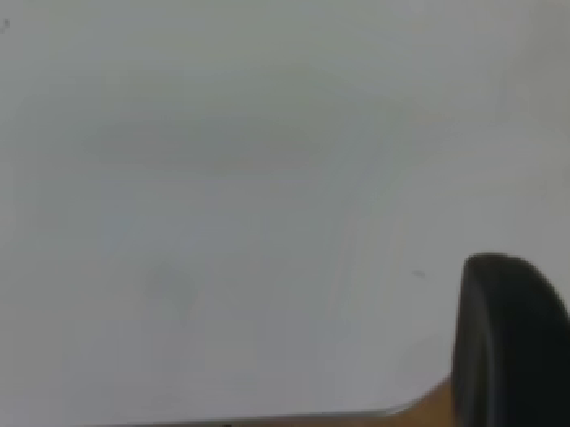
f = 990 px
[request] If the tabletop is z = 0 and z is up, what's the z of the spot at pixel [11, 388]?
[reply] Approximately 0.0 cm
